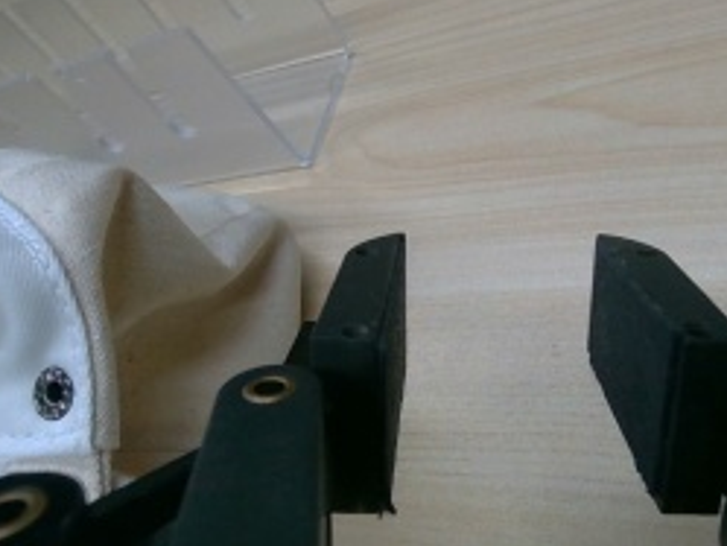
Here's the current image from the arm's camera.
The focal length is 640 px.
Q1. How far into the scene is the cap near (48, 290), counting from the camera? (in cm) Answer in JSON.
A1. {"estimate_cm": 11.9}

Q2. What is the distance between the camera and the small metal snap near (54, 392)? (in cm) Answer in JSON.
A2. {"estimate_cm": 12.4}

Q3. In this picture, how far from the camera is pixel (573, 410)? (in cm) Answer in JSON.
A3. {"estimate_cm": 14.8}

